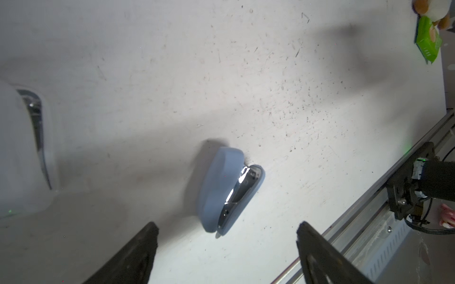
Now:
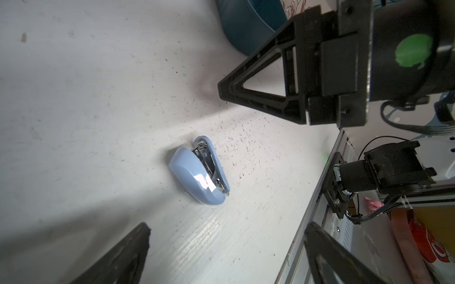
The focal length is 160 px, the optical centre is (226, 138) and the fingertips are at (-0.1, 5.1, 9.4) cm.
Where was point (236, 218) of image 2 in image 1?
[276, 191]
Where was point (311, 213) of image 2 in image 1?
[362, 205]
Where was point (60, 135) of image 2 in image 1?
[121, 77]
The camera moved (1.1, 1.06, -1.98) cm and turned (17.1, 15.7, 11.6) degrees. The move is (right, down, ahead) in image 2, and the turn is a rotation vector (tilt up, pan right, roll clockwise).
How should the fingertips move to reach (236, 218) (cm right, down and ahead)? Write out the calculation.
Same point in image 1: (276, 191)
Lens distortion: small
Corrected for the turn = (276, 191) rotated by (-17.1, -15.7, -11.6) degrees = (250, 238)
Disparity in y = 238 − 218 = 20 px
Pixels from centre = 238 − 138 = 100 px
Depth = (focal length × move down − pixels from centre × move ahead) / disparity = (160 × 1.06 − 100 × (-1.98)) / 20 = (169.6 − (-198)) / 20 = 367.6 / 20 = 18.4 cm
Right of the camera ≈ 1.1 cm
Down from the camera ≈ 8.6 cm
Offset = (right, down, depth) − fingertips = (1.1, 8.6, 18.4) − (-0.1, 5.1, 9.4) = (1.2, 3.5, 9.0) cm
Between the fingers? no
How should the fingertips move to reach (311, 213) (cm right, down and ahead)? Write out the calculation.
Same point in image 1: (362, 205)
Lens distortion: small, but non-square pixels can throw off triangulation
Estimated depth ≈ 27.8 cm
Right of the camera ≈ 14.8 cm
Down from the camera ≈ 12.2 cm
Offset = (right, down, depth) − fingertips = (14.8, 12.2, 27.8) − (-0.1, 5.1, 9.4) = (14.9, 7.1, 18.4) cm
Between the fingers? no
